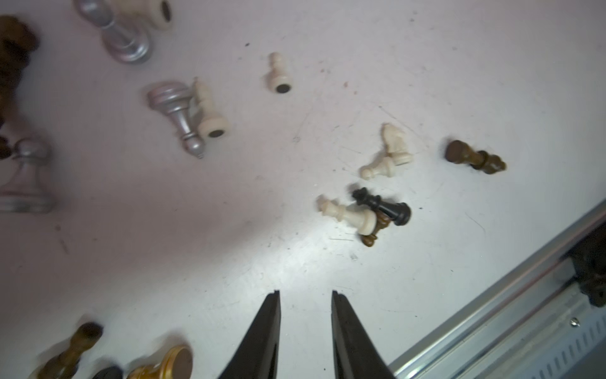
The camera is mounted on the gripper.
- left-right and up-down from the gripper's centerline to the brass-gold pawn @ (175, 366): Left: 8.3 cm, down: 7.1 cm.
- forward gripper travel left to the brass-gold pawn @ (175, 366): 1.1 cm.
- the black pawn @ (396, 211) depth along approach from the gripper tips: 7.6 cm.
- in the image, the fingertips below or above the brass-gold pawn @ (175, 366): Above.
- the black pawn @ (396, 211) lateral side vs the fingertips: Right.
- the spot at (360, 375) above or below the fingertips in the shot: Below.
